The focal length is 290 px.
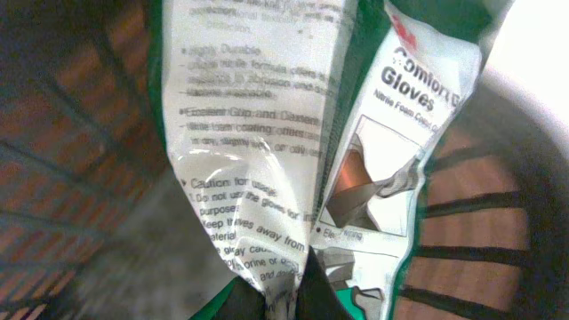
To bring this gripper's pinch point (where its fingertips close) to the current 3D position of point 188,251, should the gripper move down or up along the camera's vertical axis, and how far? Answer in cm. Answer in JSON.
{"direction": "down", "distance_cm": 7.0}

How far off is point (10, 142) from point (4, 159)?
11 millimetres

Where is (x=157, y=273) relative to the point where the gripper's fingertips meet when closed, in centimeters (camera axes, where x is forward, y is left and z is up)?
(22.3, 14.1, -9.1)

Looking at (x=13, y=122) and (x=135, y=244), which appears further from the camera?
(x=135, y=244)

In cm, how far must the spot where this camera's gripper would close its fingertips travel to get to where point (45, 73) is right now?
15.0

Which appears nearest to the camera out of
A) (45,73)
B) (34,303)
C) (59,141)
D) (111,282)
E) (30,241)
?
(45,73)

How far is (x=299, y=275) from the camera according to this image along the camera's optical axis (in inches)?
2.93

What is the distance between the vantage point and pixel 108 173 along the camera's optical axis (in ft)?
0.78

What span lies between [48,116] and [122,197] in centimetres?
14.5

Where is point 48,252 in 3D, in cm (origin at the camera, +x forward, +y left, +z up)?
(23.0, 19.1, -7.4)

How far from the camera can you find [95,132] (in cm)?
19.7

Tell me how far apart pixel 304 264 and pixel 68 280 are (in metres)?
0.32

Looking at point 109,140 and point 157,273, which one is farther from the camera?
point 157,273

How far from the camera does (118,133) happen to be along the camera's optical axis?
0.22m

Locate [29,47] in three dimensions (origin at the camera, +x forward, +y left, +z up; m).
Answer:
(0.131, 0.117, 0.052)

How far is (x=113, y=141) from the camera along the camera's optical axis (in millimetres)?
220

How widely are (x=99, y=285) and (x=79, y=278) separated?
20 mm

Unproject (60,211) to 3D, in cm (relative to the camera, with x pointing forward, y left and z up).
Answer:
(21.5, 16.9, -3.8)

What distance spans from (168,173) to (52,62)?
0.21 metres

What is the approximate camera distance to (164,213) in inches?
13.29

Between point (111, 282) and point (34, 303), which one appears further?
point (111, 282)

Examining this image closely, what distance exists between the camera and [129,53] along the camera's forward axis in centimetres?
18.1

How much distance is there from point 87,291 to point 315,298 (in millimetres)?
334

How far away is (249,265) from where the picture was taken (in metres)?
0.07

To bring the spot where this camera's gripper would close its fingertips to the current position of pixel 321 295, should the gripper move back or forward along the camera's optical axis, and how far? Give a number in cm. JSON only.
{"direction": "back", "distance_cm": 2.9}

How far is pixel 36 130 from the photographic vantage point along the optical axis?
6.16 inches

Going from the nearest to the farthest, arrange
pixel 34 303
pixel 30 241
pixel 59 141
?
pixel 59 141, pixel 30 241, pixel 34 303
